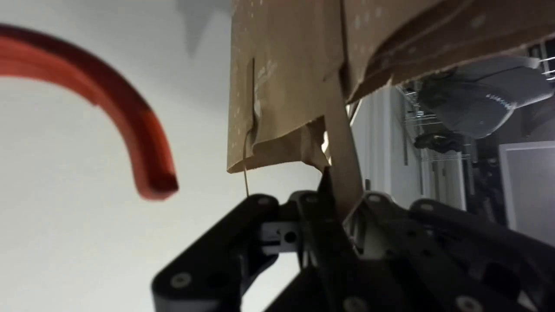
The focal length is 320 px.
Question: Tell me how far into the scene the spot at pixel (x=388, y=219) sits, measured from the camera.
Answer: Close to 10.9 centimeters.

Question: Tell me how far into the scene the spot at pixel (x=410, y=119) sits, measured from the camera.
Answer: Close to 228.1 centimeters.

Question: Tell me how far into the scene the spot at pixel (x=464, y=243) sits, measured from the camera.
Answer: Close to 10.9 centimeters.

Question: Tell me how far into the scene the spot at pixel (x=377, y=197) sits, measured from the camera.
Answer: Close to 13.0 centimeters.

